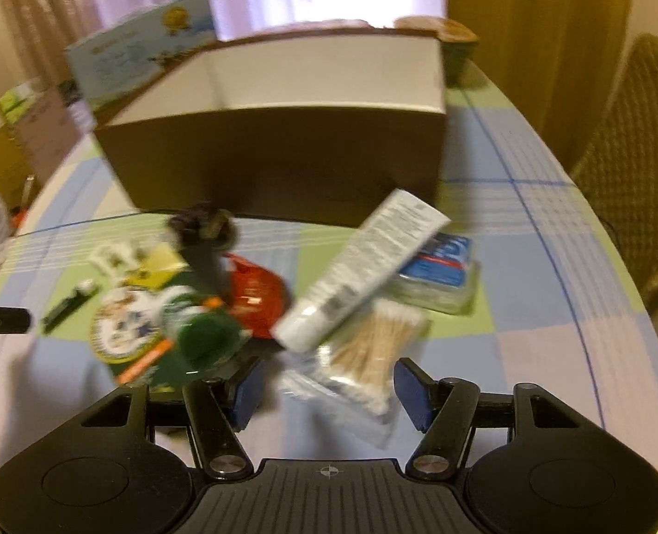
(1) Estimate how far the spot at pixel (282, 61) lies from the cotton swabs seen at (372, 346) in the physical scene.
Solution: 40 centimetres.
